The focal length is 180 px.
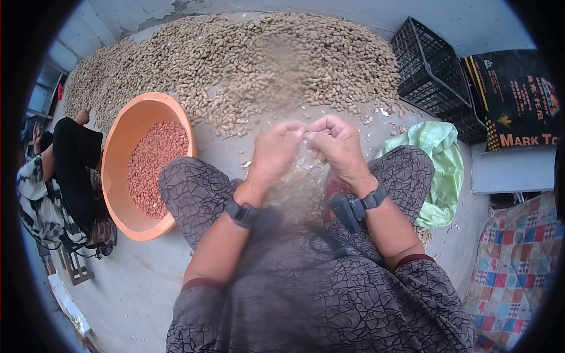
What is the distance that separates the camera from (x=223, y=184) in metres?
0.317

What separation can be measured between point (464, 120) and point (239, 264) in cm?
110.0

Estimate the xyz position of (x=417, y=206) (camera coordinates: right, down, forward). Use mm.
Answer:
(253, 56, 304)

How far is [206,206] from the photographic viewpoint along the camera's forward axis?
266 mm

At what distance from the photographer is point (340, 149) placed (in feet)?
0.790

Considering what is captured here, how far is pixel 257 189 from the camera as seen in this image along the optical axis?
25.0 centimetres

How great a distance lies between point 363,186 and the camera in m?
0.262

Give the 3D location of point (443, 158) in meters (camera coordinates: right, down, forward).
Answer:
(0.599, -0.085, 0.540)

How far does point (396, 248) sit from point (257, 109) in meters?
0.635

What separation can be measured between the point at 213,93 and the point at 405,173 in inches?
29.45

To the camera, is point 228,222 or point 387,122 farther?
point 387,122

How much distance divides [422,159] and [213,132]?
2.213ft

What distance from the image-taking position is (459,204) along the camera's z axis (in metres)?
0.713

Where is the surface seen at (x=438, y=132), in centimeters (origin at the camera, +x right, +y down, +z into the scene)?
(50.3, -16.2, 46.6)

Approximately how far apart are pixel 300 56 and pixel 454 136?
0.659 m

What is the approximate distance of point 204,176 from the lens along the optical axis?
27.5 cm

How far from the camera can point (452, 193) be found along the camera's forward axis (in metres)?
0.514

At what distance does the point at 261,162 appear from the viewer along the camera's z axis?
249 millimetres

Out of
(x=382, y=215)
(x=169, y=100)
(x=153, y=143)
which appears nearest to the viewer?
(x=382, y=215)

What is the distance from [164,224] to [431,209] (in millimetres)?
885

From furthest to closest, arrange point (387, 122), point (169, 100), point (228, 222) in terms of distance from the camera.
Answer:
1. point (387, 122)
2. point (169, 100)
3. point (228, 222)

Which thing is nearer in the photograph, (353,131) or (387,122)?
(353,131)
